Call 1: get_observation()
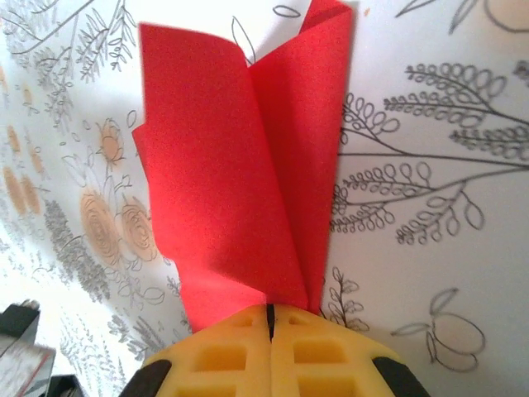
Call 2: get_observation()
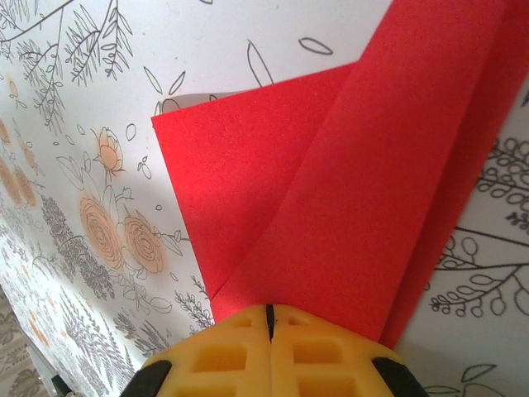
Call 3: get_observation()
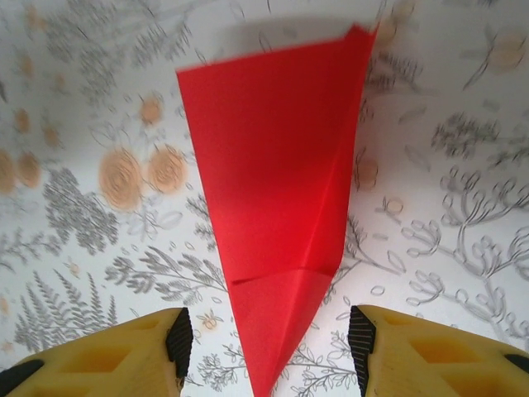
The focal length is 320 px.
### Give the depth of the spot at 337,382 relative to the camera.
16.9 cm.

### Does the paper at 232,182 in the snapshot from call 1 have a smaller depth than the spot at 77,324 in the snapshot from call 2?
Yes.

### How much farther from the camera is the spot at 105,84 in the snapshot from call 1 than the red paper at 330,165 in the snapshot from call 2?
5.9 cm.

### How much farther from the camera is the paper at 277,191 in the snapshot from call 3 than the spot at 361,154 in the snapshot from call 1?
8.6 cm.

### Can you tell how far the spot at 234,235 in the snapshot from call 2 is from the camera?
9.3 cm.

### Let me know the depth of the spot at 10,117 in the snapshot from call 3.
26.4 cm.

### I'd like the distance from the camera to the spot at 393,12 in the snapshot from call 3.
13.6 cm.

